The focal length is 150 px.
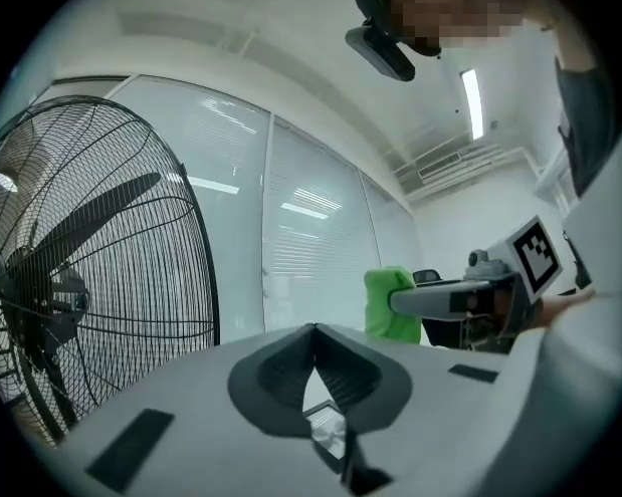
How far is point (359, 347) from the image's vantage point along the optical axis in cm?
6.6

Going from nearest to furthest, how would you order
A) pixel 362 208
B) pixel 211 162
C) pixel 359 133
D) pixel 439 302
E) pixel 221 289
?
pixel 439 302 < pixel 221 289 < pixel 211 162 < pixel 362 208 < pixel 359 133

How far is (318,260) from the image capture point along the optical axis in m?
0.83

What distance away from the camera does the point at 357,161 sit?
1.61 metres

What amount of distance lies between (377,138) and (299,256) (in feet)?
8.82

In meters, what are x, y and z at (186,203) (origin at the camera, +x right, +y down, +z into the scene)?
(-0.203, -0.074, 0.199)

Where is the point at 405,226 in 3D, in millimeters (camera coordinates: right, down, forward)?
(1506, -353, 2166)

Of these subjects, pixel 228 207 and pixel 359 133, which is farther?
pixel 359 133

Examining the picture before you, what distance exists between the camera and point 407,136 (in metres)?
1.95

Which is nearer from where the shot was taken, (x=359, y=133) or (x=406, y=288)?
(x=406, y=288)

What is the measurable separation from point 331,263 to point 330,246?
0.11 m

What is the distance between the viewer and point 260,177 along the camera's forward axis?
738 mm

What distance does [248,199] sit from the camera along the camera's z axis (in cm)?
66.7

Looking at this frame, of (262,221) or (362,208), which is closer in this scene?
(262,221)

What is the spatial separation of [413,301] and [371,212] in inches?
57.72

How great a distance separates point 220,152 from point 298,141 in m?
0.67

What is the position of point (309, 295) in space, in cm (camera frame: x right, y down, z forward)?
(-0.5, 23.5, 73.0)

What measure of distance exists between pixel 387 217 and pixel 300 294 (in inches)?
60.17

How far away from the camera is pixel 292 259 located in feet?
2.39

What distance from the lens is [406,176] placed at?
2.80 meters

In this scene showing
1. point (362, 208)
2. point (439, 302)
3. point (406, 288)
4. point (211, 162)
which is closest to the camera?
point (439, 302)

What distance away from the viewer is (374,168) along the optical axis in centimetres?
196.1

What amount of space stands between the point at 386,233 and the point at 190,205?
5.538 feet
